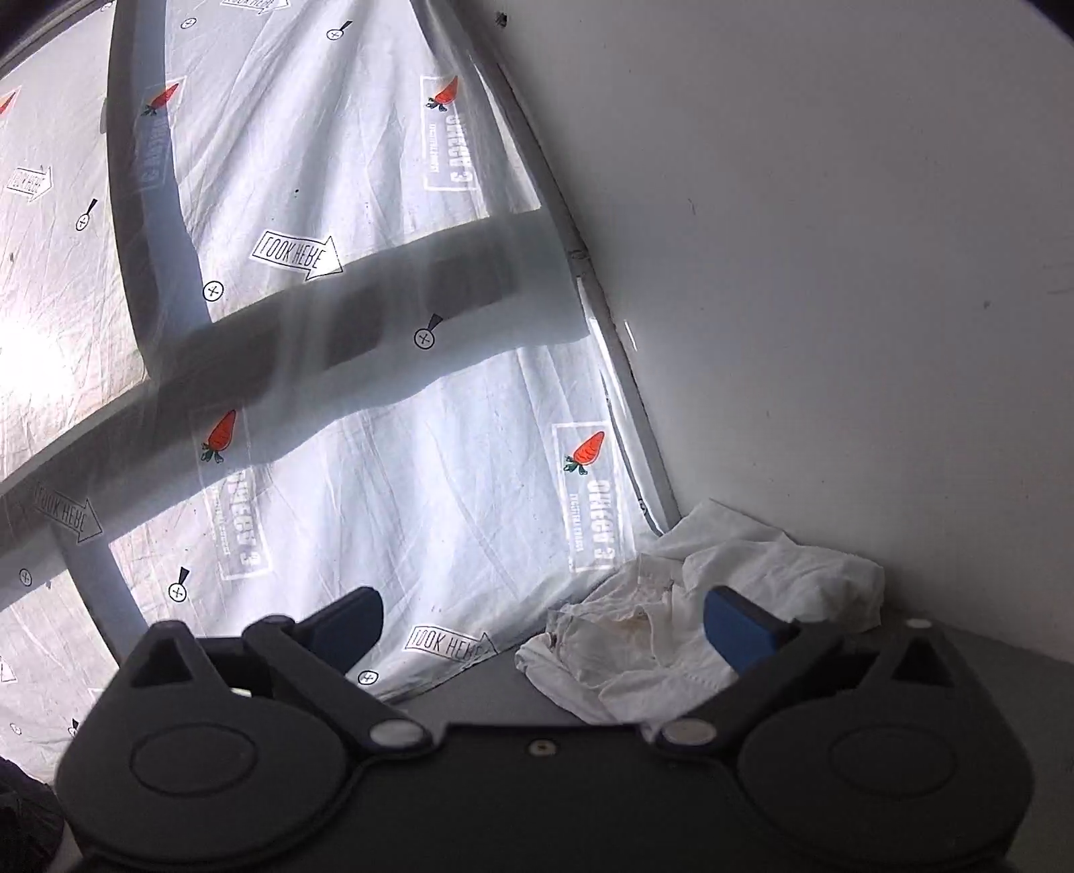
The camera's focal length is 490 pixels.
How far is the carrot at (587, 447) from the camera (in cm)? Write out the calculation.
True size: about 5.9 cm
Edge pixels: (573, 470), (598, 431)
Apparent size = sqrt((598 - 573)^2 + (470 - 431)^2) = 46 px
Distance = focal length * true size / apparent size = 490 * 5.9 / 46 = 62.8 cm
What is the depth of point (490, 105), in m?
0.537
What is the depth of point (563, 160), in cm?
56.2
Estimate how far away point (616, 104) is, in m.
0.432
